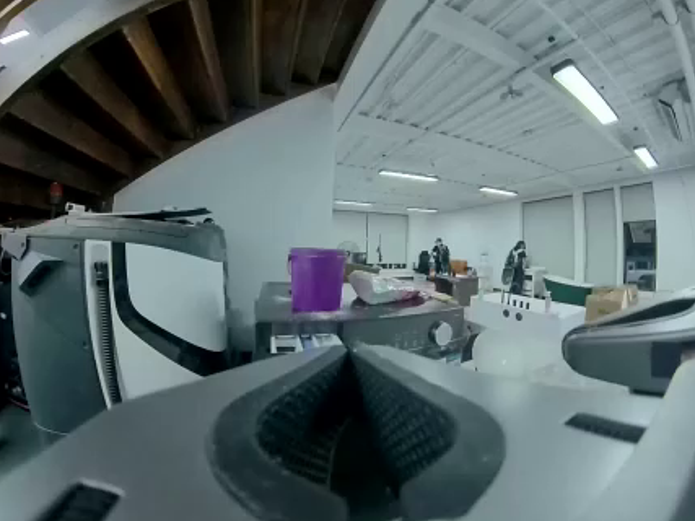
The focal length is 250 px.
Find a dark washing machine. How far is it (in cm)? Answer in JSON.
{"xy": [355, 326], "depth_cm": 57.4}
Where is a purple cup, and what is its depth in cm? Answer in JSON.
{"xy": [316, 280], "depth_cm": 63.3}
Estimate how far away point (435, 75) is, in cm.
203.3
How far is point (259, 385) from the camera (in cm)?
7.1
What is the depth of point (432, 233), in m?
6.02
